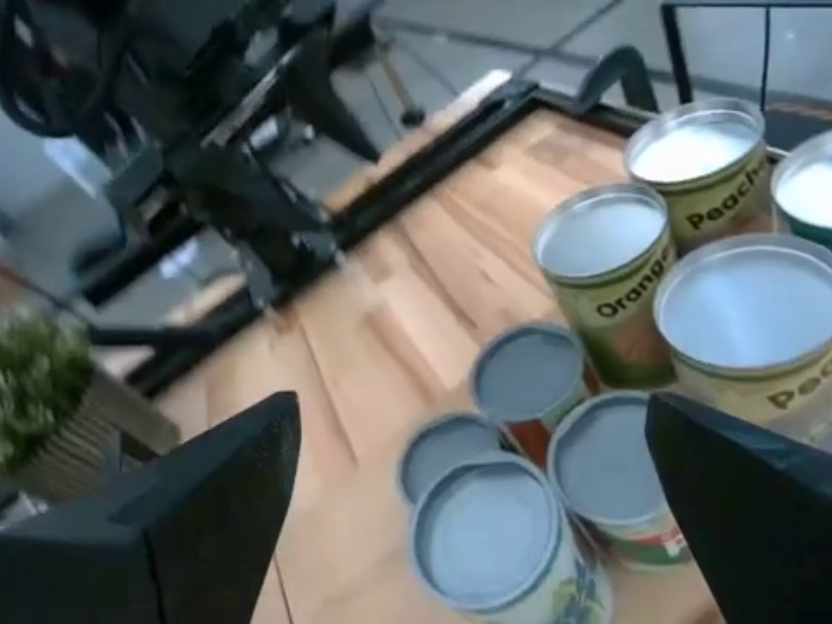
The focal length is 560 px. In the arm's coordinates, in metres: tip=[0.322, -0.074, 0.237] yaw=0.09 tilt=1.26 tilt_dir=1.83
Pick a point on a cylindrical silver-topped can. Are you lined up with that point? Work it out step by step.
Cylindrical silver-topped can: pixel (505, 565)
Where the gripper would land if it went straight down: below the picture
Offset right in the picture ~ -0.041 m
Offset up in the picture ~ 0.030 m
Picture right, in the arm's axes = (cos(yaw), sin(yaw)) = (cos(0.09), sin(0.09)) = (0.996, 0.090)
Picture up, in the arm's axes = (-sin(yaw), cos(yaw)) = (-0.090, 0.996)
Move = offset right * picture right + offset up * picture up = -0.041 * (0.996, 0.090) + 0.030 * (-0.090, 0.996) = (-0.044, 0.026) m
Goal = tip + move = (0.322, -0.074) + (-0.044, 0.026) = (0.278, -0.048) m
Length of the move = sqrt((-0.044)**2 + 0.026**2) = 0.051 m
Lined up (within 0.02 m)? 0.051 >= 0.02, so no
